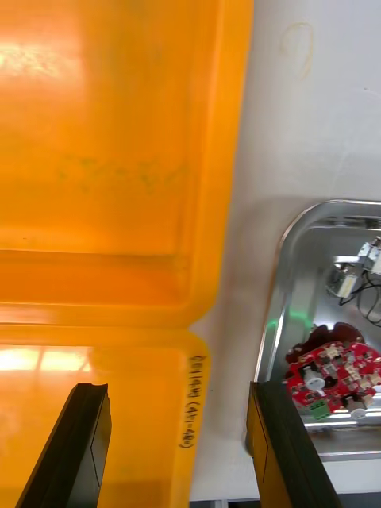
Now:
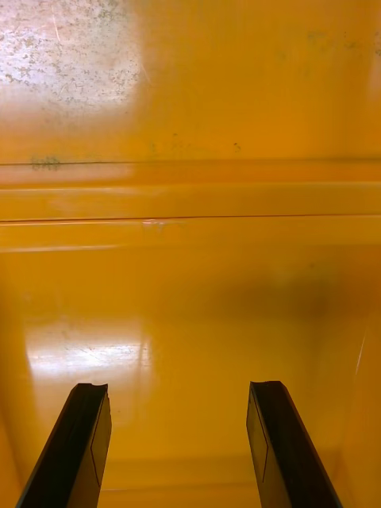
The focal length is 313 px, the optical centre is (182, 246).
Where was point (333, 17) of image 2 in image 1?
[101, 150]
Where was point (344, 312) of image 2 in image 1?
[146, 371]
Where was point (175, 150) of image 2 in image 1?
out of view
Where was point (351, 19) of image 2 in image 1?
[116, 152]
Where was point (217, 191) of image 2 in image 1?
out of view
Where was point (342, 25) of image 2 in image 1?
[109, 156]
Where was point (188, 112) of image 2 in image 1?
out of view
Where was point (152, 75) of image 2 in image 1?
out of view
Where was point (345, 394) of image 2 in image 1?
[158, 436]
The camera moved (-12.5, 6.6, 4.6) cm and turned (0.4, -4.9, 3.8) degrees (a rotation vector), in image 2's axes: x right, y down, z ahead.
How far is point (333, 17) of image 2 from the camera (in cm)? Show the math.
Same point in image 1: (101, 150)
Lens distortion: small
Corrected for the turn = (101, 150) rotated by (-0.4, 4.9, -3.8) degrees = (123, 159)
Disparity in x = 123 − 333 = -210 px
Pixels from centre = 123 − 182 = -59 px
Depth = (focal length × move right − pixels from centre × move ahead) ÷ disparity = (313 × (-12.5) − (-59) × 4.6) ÷ (-210) = (-3912.5 − (-271.4)) ÷ (-210) = -3641.1 ÷ (-210) = 17.3 cm
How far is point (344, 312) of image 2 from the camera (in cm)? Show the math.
Same point in image 1: (146, 371)
Lens distortion: small
Corrected for the turn = (146, 371) rotated by (-0.4, 4.9, -3.8) degrees = (181, 374)
Disparity in x = 181 − 344 = -163 px
Pixels from centre = 181 − 182 = -1 px
Depth = (focal length × move right − pixels from centre × move ahead) ÷ disparity = (313 × (-12.5) − (-1) × 4.6) ÷ (-163) = (-3912.5 − (-4.6)) ÷ (-163) = -3907.9 ÷ (-163) = 24.0 cm
